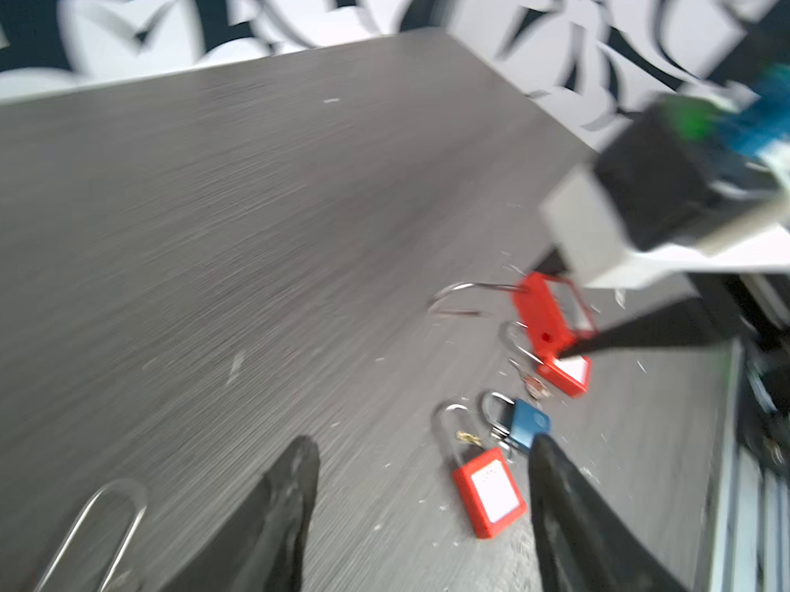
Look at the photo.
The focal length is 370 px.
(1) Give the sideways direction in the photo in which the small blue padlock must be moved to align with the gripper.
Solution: Left.
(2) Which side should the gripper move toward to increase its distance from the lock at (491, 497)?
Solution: Left.
